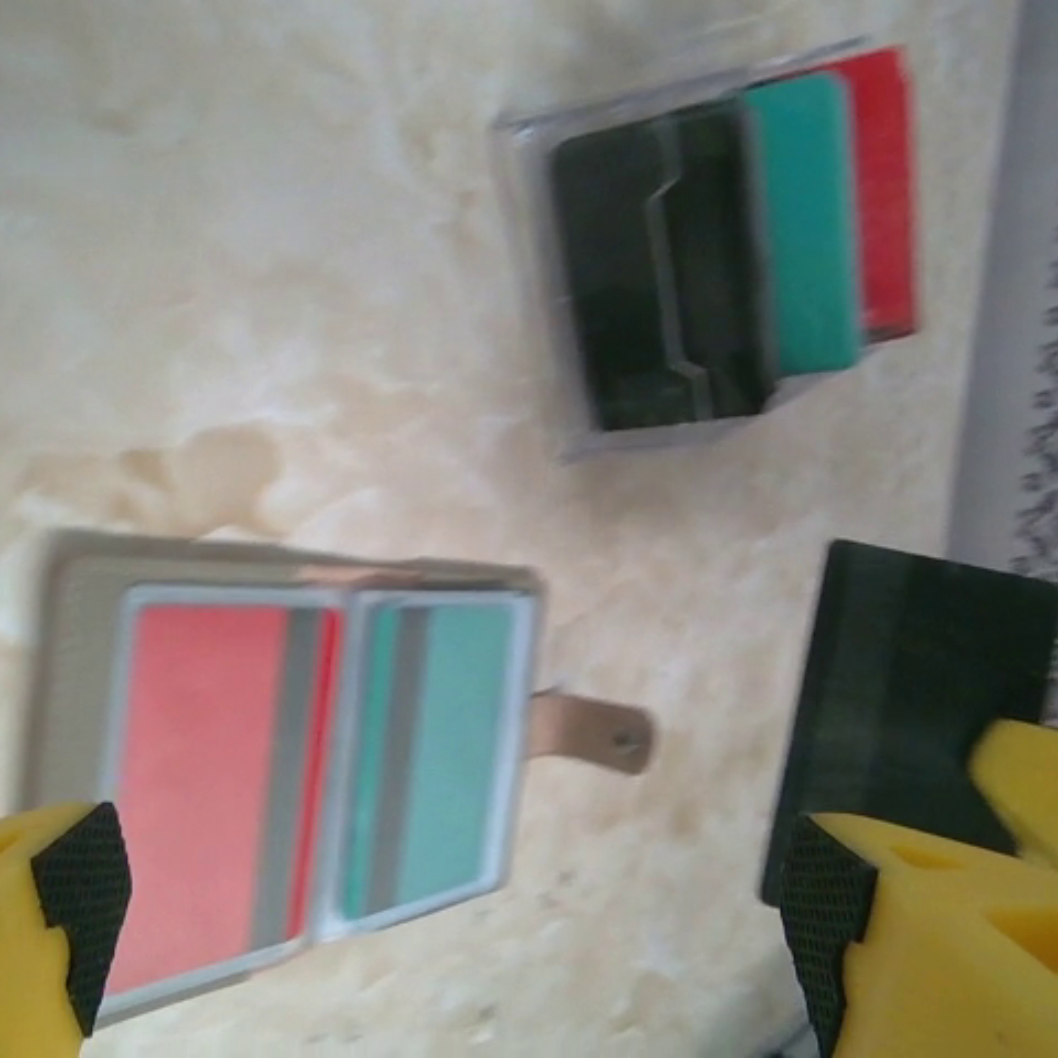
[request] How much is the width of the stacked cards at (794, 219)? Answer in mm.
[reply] 126
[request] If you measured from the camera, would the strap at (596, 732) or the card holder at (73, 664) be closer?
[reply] card holder
